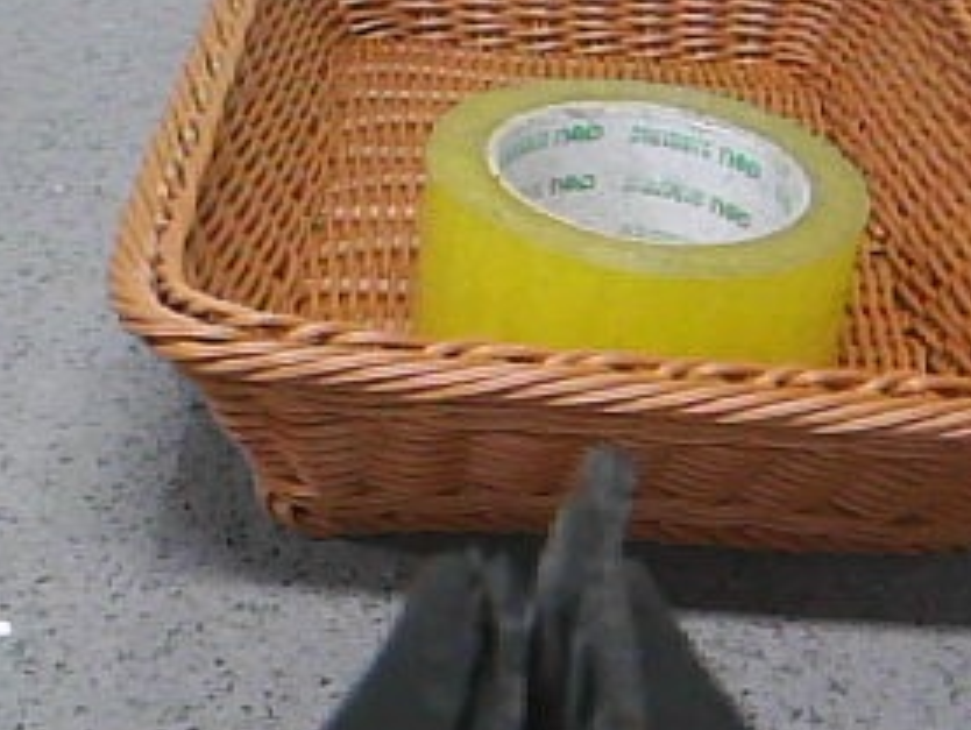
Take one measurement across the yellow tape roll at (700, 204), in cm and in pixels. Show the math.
Real span ≈ 10.4 cm
Opposite edges: (426, 202), (858, 233)
Apparent span = √((858 - 426)² + (233 - 202)²) = 433 px
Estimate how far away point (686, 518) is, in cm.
39.0
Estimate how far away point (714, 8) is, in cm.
63.7
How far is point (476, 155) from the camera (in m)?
0.42
